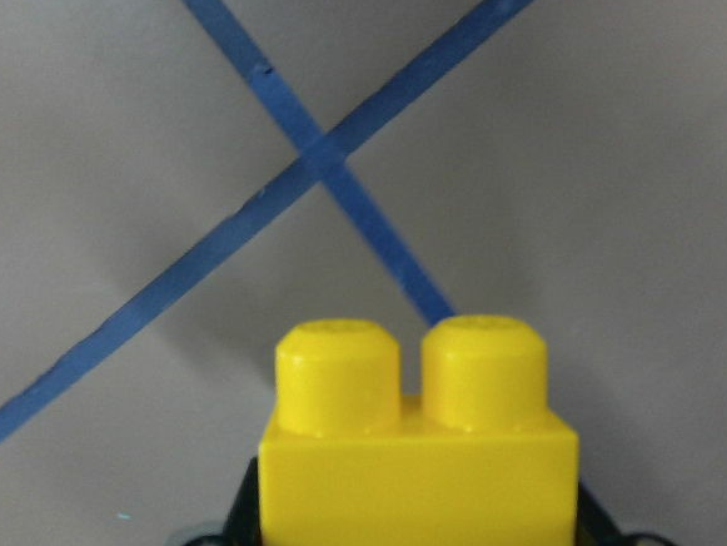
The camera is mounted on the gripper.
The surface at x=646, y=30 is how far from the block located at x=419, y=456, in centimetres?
approx 15.2cm
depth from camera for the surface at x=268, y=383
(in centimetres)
Its depth is about 19.9cm.
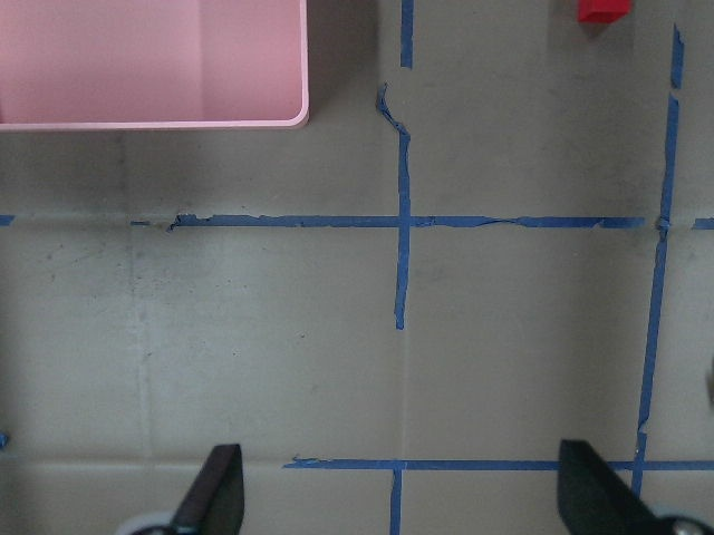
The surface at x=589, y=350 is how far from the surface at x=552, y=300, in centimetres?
approx 6.2cm
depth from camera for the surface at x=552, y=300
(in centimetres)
Its depth is about 48.6cm.
